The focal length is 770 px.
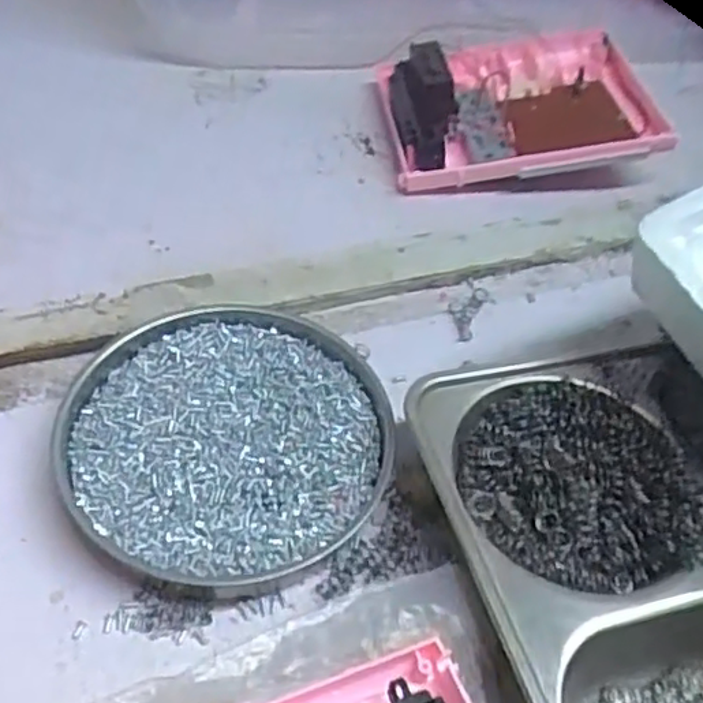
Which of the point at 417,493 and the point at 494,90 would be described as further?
the point at 494,90

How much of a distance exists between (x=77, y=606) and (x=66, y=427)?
75mm

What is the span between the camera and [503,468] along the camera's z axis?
0.309m

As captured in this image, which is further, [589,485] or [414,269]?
[414,269]

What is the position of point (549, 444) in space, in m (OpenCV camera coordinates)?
(0.080, 0.038, 0.314)

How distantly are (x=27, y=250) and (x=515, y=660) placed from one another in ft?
1.053

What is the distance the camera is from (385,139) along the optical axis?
0.494 meters

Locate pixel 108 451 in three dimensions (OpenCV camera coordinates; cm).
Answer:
(-10.0, 4.1, 32.0)

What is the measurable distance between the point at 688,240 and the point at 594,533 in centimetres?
12.6

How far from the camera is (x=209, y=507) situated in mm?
318

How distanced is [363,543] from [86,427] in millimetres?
125

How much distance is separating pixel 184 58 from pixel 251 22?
0.193 ft

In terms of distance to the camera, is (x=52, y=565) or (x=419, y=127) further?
(x=419, y=127)

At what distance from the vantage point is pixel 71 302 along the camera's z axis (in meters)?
0.382

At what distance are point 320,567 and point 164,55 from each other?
1.300 ft

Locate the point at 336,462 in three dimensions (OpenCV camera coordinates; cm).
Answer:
(-0.6, 4.7, 32.8)

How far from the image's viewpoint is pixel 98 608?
0.954 ft

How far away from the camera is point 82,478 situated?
1.026ft

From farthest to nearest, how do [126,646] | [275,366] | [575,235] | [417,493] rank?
[575,235] → [275,366] → [417,493] → [126,646]

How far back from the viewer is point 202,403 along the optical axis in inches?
13.43

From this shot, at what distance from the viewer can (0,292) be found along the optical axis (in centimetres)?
39.0

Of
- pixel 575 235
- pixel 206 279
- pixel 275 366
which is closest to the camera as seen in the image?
pixel 275 366

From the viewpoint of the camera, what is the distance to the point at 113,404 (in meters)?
0.332
